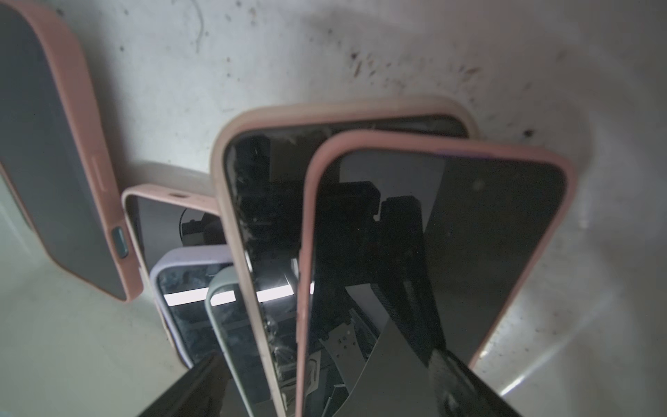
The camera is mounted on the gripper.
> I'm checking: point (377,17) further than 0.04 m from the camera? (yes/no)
yes
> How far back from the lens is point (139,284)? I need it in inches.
6.5 in
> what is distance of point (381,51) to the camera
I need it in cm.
7.1 cm
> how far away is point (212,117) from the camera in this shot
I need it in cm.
9.9 cm
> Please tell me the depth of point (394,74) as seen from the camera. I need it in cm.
7.3 cm
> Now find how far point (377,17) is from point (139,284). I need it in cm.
20.2 cm
